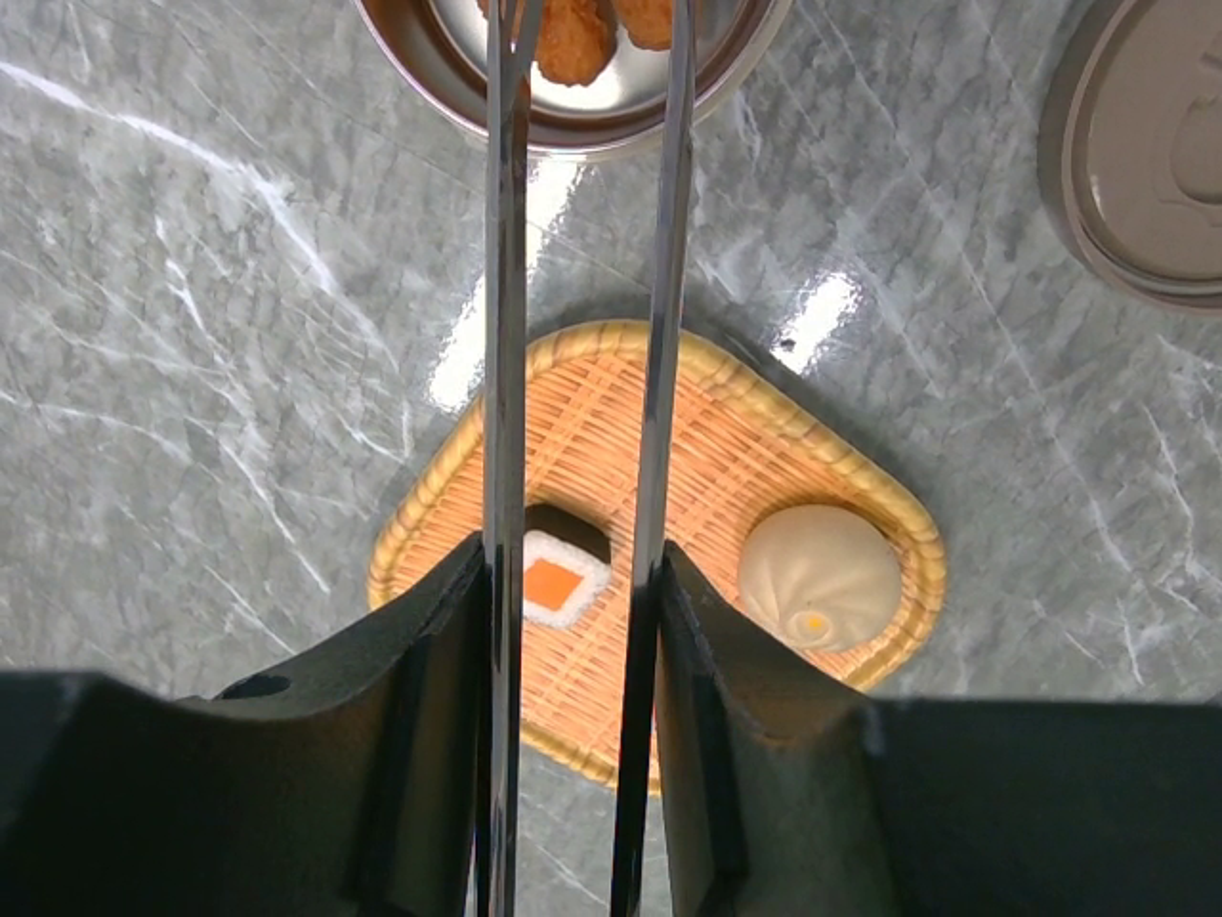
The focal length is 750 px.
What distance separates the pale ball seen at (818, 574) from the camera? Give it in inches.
10.3 inches

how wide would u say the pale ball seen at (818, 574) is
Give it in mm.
59 millimetres

